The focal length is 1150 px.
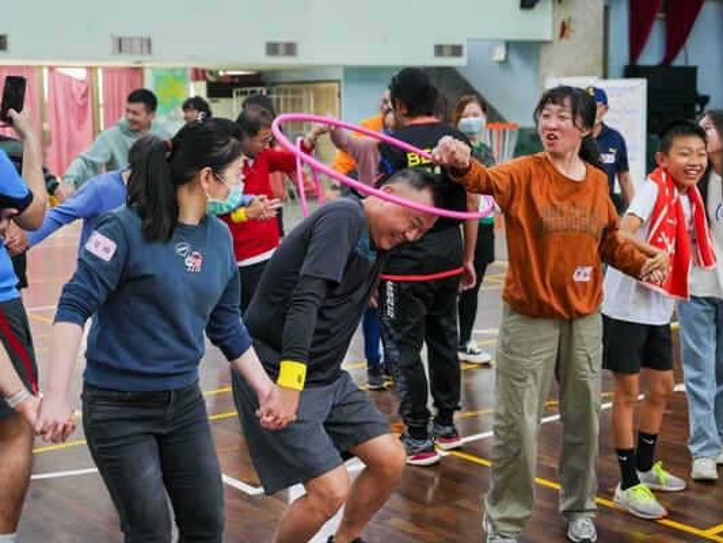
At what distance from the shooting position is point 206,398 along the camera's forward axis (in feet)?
24.3

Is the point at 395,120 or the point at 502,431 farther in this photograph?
the point at 395,120

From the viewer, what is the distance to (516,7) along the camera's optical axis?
66.6 feet

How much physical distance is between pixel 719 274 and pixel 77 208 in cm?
302

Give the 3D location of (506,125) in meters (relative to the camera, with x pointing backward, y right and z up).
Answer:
(-19.90, 2.52, 2.53)

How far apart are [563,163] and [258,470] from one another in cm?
164

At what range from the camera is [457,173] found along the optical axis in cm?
414

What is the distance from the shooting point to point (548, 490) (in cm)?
546

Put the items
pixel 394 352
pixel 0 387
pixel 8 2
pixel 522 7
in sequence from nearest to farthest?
pixel 0 387 < pixel 394 352 < pixel 8 2 < pixel 522 7

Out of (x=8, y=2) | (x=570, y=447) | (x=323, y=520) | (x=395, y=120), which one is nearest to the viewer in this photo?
(x=323, y=520)

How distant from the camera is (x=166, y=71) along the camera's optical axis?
73.1ft

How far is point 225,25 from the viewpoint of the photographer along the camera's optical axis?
59.2 ft

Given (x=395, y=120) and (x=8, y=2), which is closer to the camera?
(x=395, y=120)

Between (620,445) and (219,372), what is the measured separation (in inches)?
152

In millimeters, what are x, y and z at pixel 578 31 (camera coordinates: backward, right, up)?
(-20524, 3884, 4285)

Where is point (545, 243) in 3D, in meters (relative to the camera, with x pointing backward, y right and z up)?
(-4.36, 0.70, 0.11)

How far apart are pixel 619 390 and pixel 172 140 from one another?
2493 millimetres

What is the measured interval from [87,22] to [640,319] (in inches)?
539

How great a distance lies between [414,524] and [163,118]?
18.0m

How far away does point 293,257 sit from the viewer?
152 inches

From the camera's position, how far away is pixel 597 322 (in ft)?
14.9

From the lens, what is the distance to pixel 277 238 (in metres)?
6.67

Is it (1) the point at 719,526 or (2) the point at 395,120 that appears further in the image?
(2) the point at 395,120
